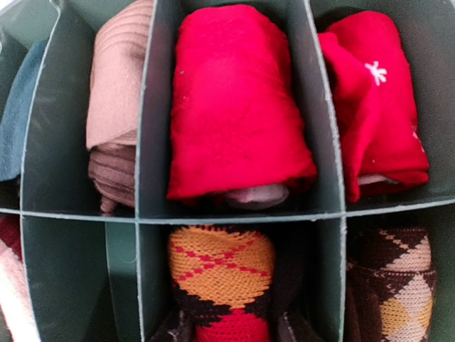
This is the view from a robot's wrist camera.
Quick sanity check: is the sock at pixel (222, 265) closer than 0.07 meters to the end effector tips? yes
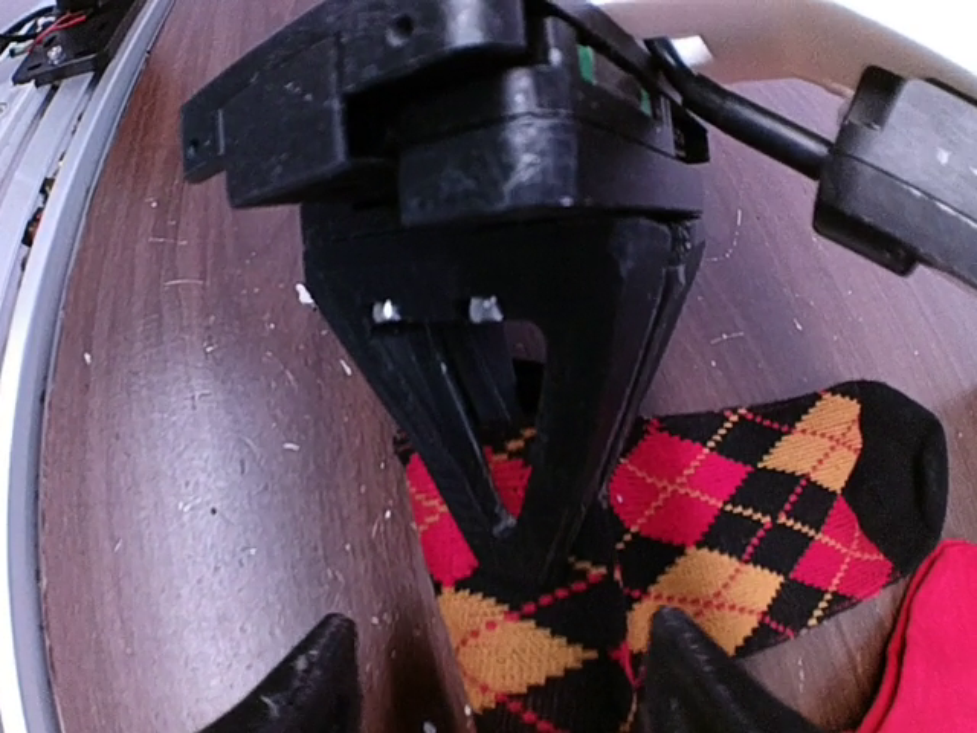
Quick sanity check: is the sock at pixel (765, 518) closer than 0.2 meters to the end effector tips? yes
